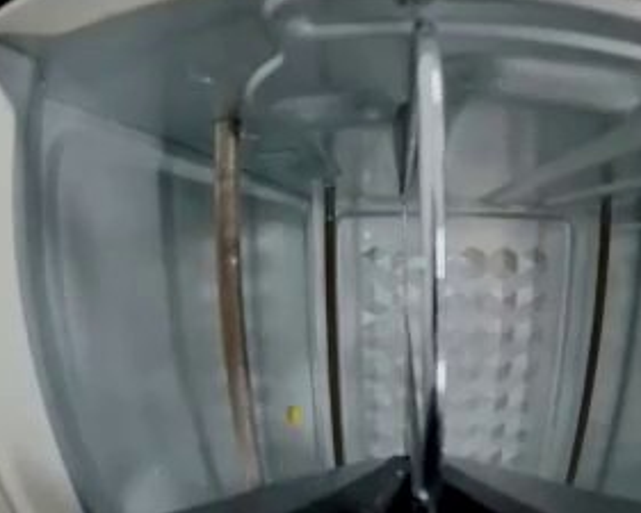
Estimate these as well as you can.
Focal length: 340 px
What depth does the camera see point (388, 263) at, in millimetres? 265mm
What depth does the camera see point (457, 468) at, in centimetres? 7.9cm
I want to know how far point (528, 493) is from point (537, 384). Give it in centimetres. 22.7cm
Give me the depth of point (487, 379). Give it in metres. 0.248m
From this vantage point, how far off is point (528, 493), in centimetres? 6.0cm
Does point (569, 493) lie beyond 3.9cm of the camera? Yes
